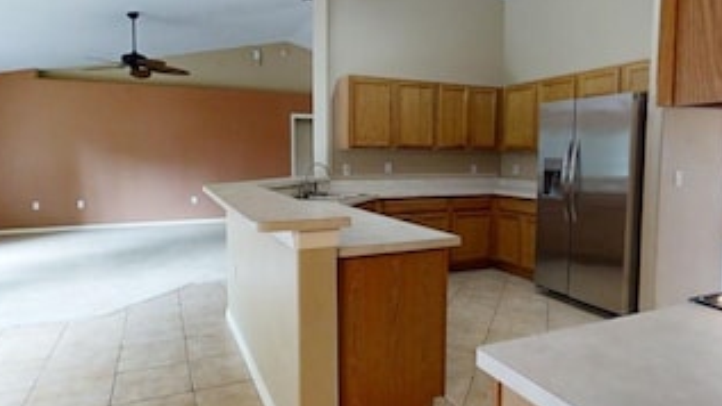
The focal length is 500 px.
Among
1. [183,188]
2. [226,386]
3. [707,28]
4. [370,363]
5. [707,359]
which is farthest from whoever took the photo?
[183,188]

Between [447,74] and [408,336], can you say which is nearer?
[408,336]

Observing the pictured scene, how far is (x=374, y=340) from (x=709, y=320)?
1299mm

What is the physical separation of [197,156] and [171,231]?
1443 millimetres

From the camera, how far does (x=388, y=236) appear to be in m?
2.27

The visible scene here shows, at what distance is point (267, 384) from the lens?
8.17 ft

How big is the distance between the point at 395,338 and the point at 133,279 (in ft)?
12.2

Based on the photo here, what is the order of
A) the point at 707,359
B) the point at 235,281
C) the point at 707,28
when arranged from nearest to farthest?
the point at 707,28
the point at 707,359
the point at 235,281

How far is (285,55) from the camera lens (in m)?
9.04

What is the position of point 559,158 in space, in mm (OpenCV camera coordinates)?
(1639, -379, 4109)

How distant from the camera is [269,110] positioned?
9.03 meters

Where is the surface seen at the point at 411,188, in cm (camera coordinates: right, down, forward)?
(52, -17, 517)

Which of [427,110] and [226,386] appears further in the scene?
[427,110]

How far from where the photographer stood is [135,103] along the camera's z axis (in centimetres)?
811

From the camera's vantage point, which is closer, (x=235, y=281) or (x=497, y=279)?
(x=235, y=281)

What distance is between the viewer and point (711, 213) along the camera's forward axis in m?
3.56

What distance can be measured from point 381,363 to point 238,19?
5.43m

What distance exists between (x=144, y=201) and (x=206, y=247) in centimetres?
241

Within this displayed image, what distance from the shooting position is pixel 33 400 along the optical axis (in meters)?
2.61

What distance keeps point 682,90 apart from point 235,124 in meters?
8.67

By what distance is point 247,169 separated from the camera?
29.6 ft

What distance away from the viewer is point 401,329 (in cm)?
221

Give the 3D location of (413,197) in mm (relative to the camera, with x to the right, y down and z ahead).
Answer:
(517, -71, 4909)
